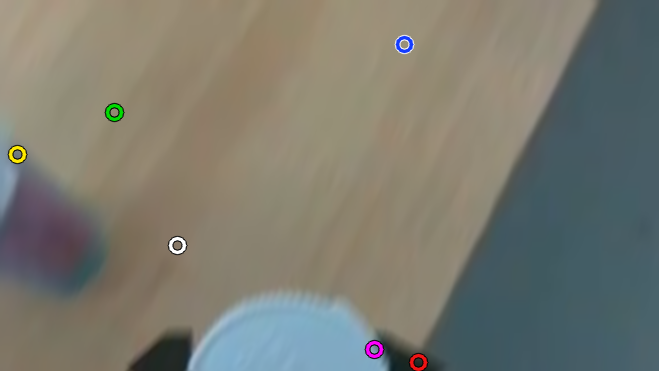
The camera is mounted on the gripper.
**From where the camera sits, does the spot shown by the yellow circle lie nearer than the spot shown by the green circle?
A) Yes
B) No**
A)

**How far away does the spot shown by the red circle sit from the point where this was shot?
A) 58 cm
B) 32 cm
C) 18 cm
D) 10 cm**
D)

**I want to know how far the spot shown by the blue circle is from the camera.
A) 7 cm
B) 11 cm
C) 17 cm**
C)

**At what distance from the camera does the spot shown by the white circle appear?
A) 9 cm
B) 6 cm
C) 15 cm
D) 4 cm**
C)

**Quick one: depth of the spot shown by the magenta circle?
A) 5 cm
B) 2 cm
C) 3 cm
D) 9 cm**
D)

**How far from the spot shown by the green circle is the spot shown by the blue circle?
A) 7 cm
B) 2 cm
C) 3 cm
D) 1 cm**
A)

